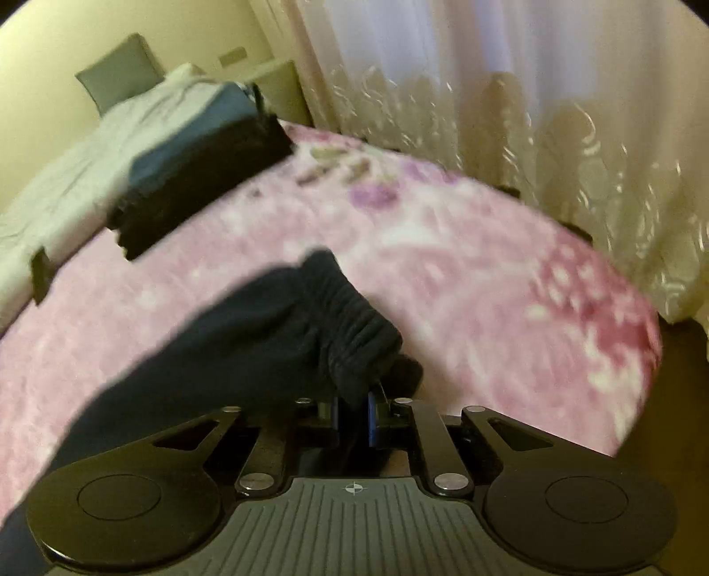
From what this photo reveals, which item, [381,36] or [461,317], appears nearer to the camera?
[461,317]

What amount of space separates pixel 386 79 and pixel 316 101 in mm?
569

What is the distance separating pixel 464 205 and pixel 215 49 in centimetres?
189.3

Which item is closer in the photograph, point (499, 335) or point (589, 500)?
point (589, 500)

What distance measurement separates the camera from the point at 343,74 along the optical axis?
1.099 m

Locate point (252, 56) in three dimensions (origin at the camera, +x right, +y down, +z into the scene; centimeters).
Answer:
(-56.6, -144.2, 144.5)

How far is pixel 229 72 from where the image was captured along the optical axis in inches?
56.51

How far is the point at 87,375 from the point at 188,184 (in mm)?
306

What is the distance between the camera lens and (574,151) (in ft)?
1.819

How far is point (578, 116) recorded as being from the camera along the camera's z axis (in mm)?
484

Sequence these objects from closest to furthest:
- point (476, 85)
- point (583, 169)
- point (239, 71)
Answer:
point (583, 169) < point (476, 85) < point (239, 71)

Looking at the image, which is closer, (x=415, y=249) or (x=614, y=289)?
(x=614, y=289)

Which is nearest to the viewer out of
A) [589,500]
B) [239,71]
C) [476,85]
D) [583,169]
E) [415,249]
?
[589,500]

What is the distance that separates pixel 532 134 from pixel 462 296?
0.688 metres

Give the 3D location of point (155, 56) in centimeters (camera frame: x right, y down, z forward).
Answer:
(-103.6, -132.4, 113.3)

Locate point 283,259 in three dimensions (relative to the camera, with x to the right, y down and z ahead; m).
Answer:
(-0.063, -0.043, 0.304)

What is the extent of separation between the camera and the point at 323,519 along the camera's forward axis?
44 mm

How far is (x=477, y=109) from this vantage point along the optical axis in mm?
753

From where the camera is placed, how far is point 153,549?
0.103 feet

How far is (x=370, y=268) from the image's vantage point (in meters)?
0.262

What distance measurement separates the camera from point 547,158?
64.2 cm

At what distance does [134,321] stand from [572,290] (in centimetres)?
43.7

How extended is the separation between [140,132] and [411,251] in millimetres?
1028
